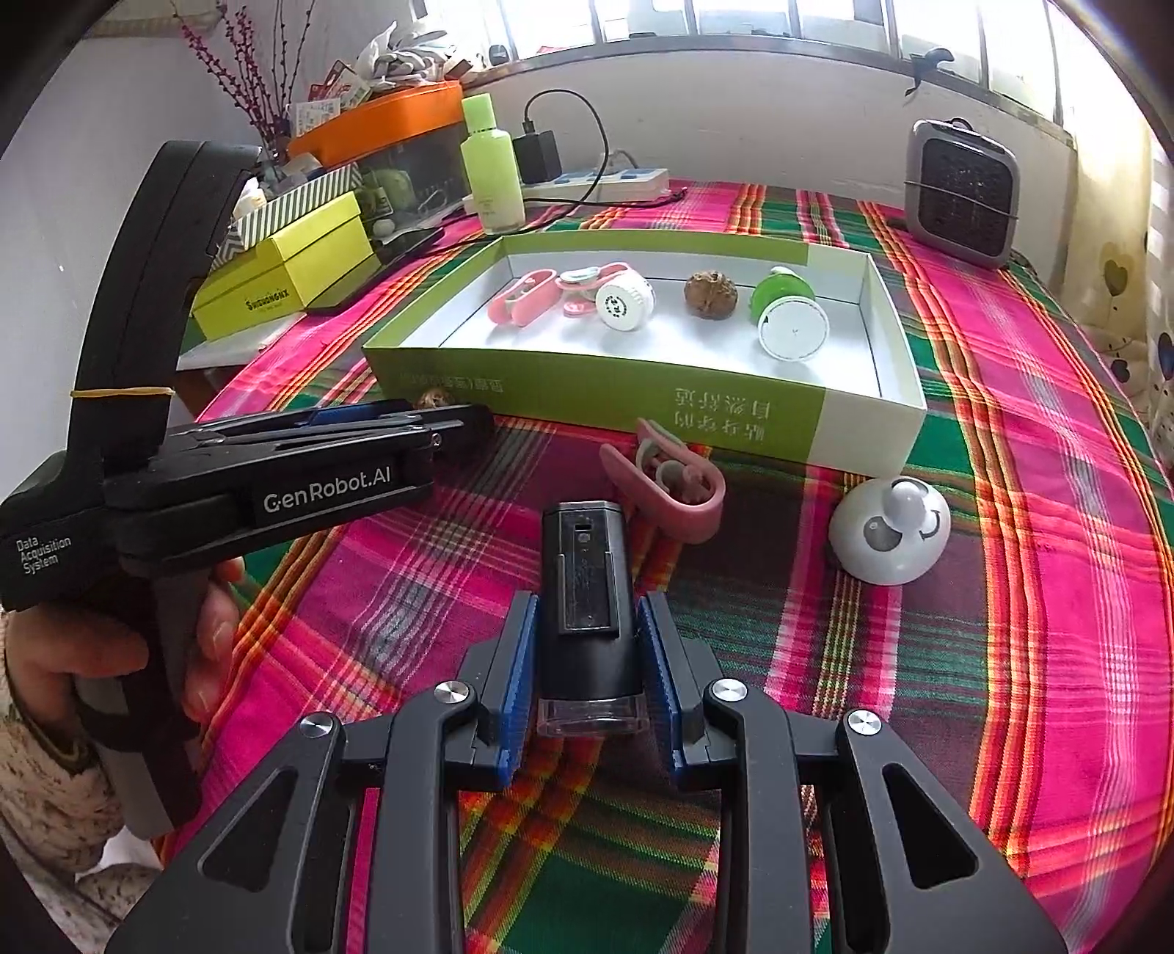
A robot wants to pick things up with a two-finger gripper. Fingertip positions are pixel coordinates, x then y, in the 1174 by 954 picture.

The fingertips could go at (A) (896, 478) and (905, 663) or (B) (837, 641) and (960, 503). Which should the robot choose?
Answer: B

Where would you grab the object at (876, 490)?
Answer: [[813, 572], [952, 520]]

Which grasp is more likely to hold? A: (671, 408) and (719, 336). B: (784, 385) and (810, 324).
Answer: B

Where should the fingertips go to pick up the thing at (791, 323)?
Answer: [[724, 345], [854, 355]]

